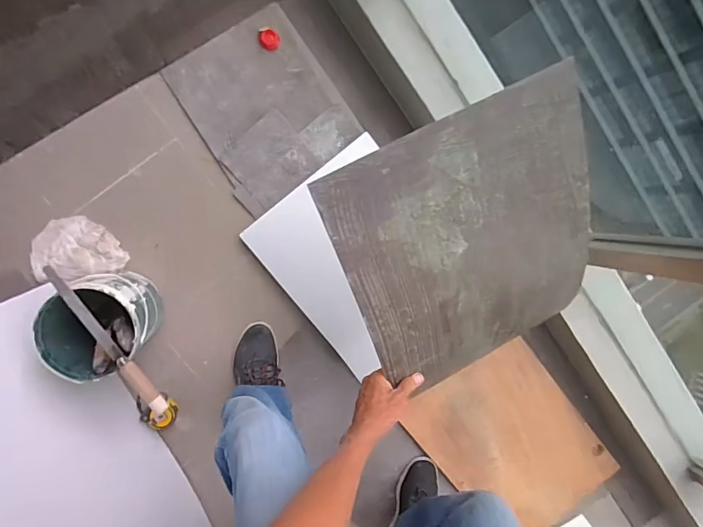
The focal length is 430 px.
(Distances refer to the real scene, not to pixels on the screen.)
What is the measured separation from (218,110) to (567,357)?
3.075ft

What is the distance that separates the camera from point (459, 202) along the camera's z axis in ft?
1.776

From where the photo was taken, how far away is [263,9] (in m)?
0.858

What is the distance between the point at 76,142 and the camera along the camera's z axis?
0.836m

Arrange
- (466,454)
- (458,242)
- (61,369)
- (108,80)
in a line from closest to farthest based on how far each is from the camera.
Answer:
(458,242), (61,369), (108,80), (466,454)

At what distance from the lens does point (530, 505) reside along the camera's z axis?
3.634 ft

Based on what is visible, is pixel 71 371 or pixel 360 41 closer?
pixel 71 371

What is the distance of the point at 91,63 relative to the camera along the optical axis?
2.531 ft

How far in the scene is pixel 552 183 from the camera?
1.893 ft

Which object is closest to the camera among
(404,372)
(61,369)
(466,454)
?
(404,372)

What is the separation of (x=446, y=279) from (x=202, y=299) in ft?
1.937

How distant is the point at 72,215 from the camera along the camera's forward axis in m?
0.854

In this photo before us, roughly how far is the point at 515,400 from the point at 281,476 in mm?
743

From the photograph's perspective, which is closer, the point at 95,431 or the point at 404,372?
the point at 404,372

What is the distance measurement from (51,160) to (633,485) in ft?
4.984

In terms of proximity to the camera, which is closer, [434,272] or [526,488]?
[434,272]

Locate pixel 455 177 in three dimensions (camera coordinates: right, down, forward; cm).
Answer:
(12.3, -10.4, 52.9)

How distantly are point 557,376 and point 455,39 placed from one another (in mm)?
783

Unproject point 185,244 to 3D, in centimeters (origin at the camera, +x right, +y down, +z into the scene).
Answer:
(-36.1, -4.1, 91.1)

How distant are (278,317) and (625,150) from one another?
822mm

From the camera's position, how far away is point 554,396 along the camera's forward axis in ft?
3.442

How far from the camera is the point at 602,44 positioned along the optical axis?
2.695ft

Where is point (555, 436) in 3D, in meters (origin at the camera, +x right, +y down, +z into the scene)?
(0.485, 0.413, 1.072)
